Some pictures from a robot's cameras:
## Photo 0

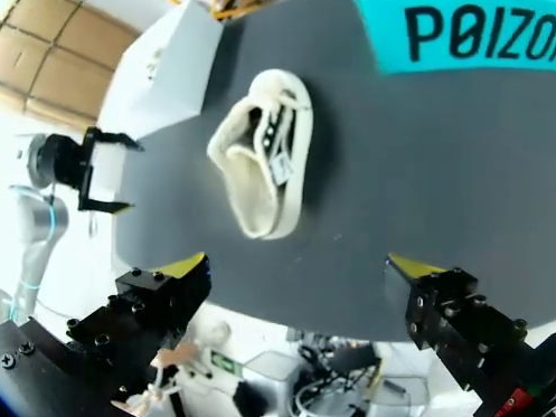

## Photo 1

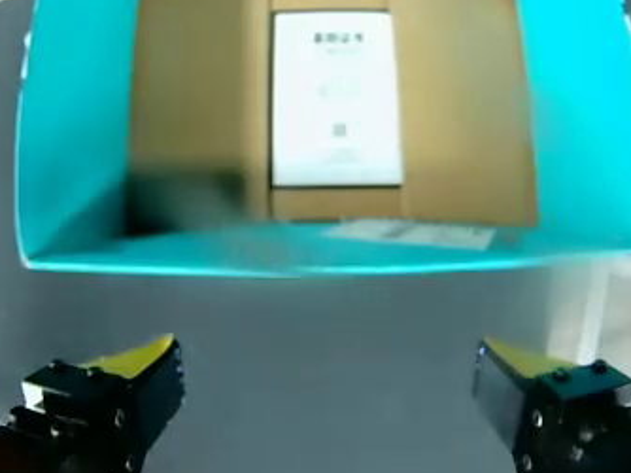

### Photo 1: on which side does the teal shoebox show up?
left

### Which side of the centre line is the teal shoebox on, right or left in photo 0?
right

